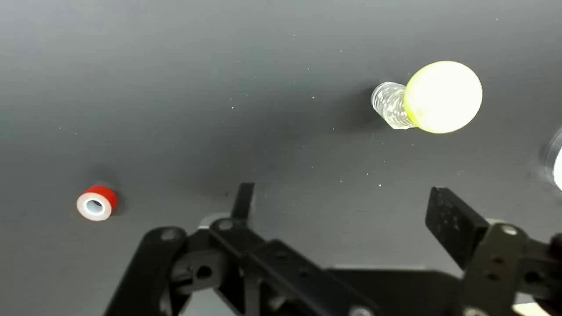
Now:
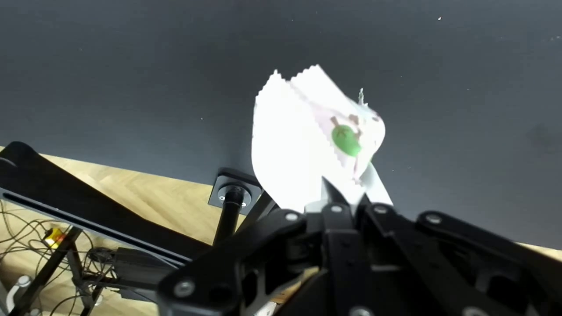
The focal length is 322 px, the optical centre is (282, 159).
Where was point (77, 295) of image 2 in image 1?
out of view
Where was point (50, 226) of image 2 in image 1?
out of view
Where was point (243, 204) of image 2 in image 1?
out of view
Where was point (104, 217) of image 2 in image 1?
out of view
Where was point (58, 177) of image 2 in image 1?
out of view
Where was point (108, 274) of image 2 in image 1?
out of view
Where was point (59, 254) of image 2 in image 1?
out of view
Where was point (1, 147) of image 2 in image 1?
out of view
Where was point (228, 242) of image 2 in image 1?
on the gripper
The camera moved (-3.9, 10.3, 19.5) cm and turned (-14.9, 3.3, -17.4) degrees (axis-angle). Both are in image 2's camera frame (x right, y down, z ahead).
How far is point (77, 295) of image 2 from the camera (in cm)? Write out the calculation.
Match in image 1: out of view, so can't triangulate
Depth ≈ 212.5 cm
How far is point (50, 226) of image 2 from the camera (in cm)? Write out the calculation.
Match in image 1: out of view, so can't triangulate
Depth ≈ 188.9 cm
